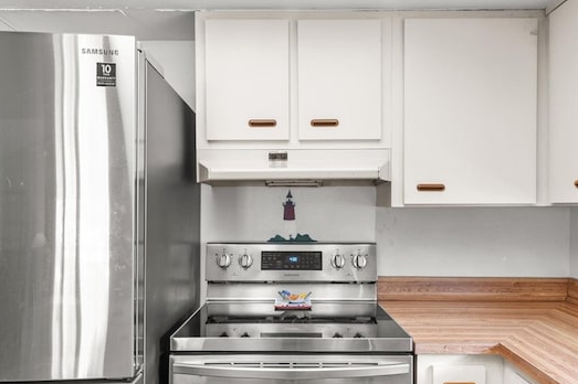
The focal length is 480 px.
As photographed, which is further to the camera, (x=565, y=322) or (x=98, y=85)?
(x=565, y=322)

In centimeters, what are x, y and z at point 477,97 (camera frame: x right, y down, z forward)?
(75, -38, 194)

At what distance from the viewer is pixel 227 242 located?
2.21 m

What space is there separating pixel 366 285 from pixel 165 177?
1.04 meters

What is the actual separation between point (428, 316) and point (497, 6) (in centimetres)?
126

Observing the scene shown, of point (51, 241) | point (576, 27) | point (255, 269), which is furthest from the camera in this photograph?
point (255, 269)

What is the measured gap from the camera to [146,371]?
143 centimetres

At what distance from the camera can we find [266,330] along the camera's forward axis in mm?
1782

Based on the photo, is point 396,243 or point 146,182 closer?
point 146,182

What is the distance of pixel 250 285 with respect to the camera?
7.09ft

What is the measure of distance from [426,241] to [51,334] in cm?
160

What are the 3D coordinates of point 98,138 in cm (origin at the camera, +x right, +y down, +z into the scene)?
(-53, -15, 134)

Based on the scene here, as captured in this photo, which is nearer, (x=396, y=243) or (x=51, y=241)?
(x=51, y=241)

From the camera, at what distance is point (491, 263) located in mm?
2231

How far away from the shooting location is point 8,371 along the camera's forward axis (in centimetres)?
131

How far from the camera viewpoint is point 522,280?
2.20 m

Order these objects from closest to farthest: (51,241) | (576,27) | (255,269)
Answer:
(51,241), (576,27), (255,269)

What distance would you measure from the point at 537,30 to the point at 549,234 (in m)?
0.92

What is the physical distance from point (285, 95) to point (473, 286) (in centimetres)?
122

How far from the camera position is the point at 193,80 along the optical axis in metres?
2.32

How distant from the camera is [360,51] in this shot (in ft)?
6.35

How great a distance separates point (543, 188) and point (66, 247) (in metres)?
1.74

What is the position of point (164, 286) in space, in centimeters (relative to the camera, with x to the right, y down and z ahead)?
(-42, 32, 162)
